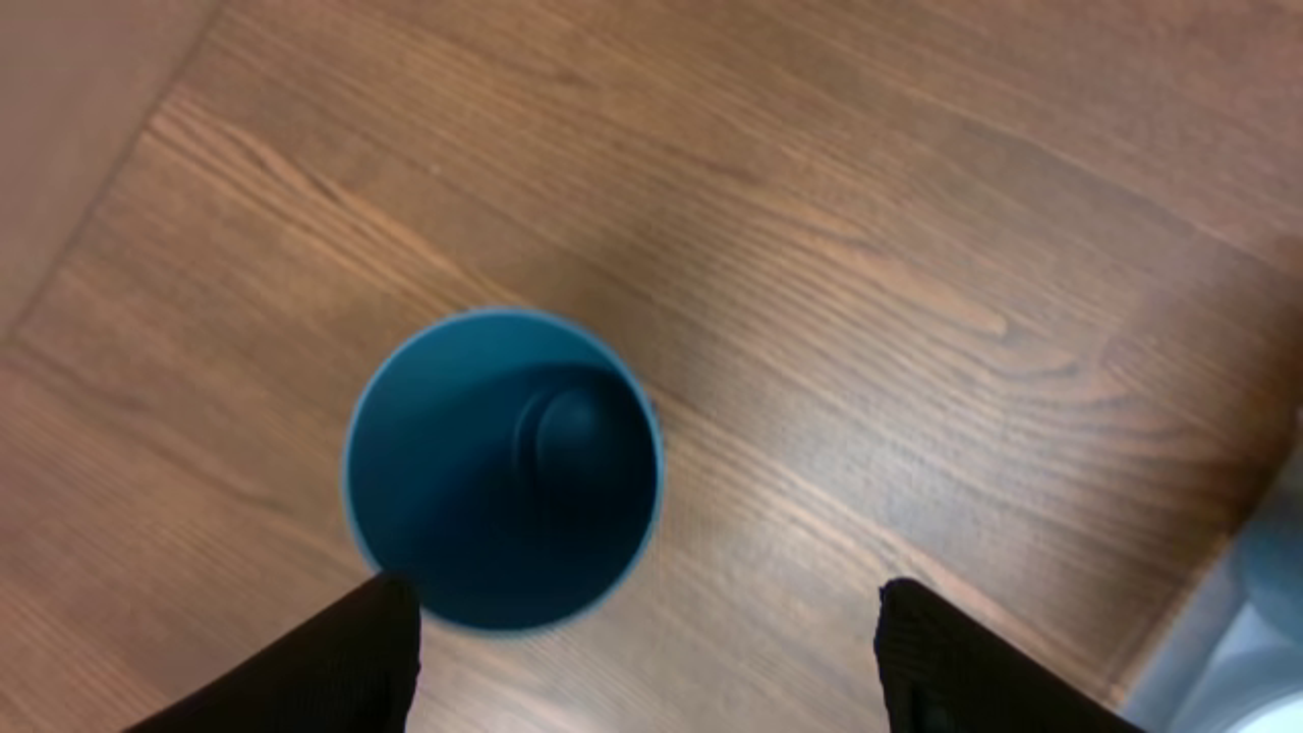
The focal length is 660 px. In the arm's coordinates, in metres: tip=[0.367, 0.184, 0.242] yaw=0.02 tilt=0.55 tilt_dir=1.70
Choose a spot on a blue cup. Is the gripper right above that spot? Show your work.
Blue cup: pixel (503, 457)
Where the gripper would land: (684, 478)
Offset right in the picture ≈ -0.083 m
Offset up in the picture ≈ 0.012 m
Picture right, in the arm's axes = (cos(yaw), sin(yaw)) = (cos(0.02), sin(0.02)) = (1.000, 0.020)
Picture up, in the arm's axes = (-sin(yaw), cos(yaw)) = (-0.020, 1.000)
Move = offset right · picture right + offset up · picture up = -0.083 · (1.000, 0.020) + 0.012 · (-0.020, 1.000) = (-0.083, 0.010) m
New position = tip + move = (0.367, 0.184) + (-0.083, 0.010) = (0.284, 0.194) m
Length of the move = √((-0.083)² + 0.010²) = 0.084 m
Lined up (within 0.02 m)? 0.084 ≥ 0.02, so no
